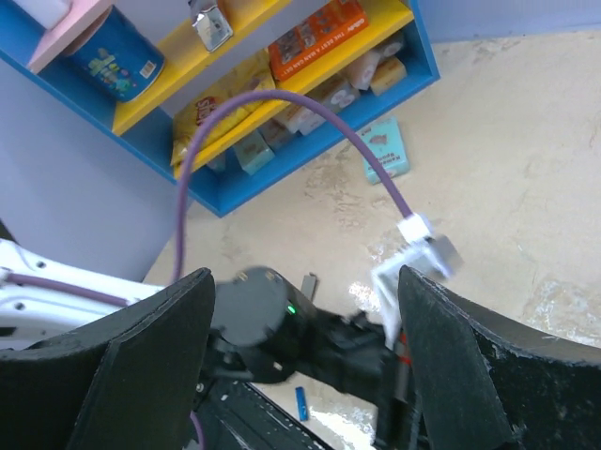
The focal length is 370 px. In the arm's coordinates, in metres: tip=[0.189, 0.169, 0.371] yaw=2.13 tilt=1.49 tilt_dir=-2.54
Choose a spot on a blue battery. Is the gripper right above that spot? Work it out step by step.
Blue battery: pixel (301, 400)
Going straight down, the gripper lands at: (470, 406)
Offset right in the image ≈ -0.212 m
Offset up in the image ≈ 0.024 m
Image right, in the arm's axes = (cos(yaw), sin(yaw)) = (cos(2.13), sin(2.13)) = (-0.531, 0.848)
Image up, in the arm's axes = (-sin(yaw), cos(yaw)) = (-0.848, -0.531)
Move = offset right · image right + offset up · image up = -0.212 · (-0.531, 0.848) + 0.024 · (-0.848, -0.531) = (0.092, -0.193) m
Target = tip + move = (0.189, 0.169) + (0.092, -0.193) = (0.281, -0.024) m
Length of the move = √(0.092² + (-0.193)²) = 0.214 m
Lined up (within 0.02 m)? 0.214 ≥ 0.02, so no
